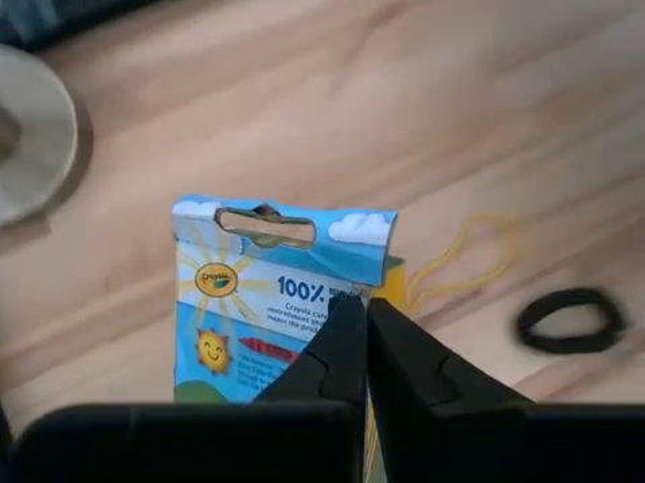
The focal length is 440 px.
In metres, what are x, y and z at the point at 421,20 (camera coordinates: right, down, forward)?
(0.062, -0.139, 0.273)

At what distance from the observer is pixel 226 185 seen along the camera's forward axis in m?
0.25

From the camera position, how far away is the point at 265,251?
114mm

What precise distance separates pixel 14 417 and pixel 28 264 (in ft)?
0.26

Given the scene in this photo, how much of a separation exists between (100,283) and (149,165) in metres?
0.07

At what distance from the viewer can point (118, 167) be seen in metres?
0.25

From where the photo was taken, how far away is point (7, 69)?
0.24 meters

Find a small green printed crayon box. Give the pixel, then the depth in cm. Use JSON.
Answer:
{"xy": [269, 302], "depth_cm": 11.5}

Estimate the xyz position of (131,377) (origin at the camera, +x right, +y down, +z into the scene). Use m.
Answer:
(-0.101, 0.072, 0.229)

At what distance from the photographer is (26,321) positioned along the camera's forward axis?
23.3cm

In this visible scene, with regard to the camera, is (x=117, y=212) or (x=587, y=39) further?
(x=587, y=39)

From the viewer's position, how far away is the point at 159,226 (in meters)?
0.24

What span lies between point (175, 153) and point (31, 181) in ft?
0.25

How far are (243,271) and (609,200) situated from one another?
237mm

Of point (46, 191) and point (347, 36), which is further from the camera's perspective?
point (347, 36)

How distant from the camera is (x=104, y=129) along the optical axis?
25.5cm

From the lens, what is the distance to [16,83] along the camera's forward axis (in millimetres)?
236
